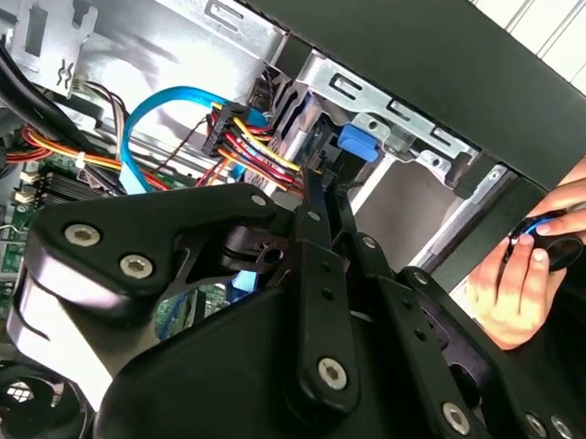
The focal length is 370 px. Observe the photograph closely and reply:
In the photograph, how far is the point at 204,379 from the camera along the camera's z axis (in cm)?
6.0

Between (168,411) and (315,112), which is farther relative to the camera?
(315,112)

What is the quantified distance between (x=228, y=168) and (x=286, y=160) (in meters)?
0.093

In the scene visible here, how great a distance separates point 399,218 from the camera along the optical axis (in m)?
0.240

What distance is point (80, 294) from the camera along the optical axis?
0.066 m

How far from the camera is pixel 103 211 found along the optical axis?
0.251ft

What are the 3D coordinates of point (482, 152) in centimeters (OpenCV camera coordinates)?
(7.8, -2.8, 15.0)

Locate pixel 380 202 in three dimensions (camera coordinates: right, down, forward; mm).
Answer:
(65, -13, 270)

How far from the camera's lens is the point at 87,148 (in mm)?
206

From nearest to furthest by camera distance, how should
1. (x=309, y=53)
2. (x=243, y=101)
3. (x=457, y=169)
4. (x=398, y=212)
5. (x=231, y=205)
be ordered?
(x=231, y=205) < (x=309, y=53) < (x=457, y=169) < (x=398, y=212) < (x=243, y=101)

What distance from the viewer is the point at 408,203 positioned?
0.236m

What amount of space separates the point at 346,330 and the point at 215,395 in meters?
0.029

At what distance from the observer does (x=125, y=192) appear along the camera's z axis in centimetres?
24.1

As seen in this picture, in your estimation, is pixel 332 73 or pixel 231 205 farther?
pixel 332 73

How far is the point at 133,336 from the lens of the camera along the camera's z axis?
0.069 metres

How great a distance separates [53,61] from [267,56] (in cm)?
16.3

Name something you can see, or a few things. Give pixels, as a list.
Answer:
- light blue data cable [152, 101]

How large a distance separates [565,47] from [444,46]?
0.258m
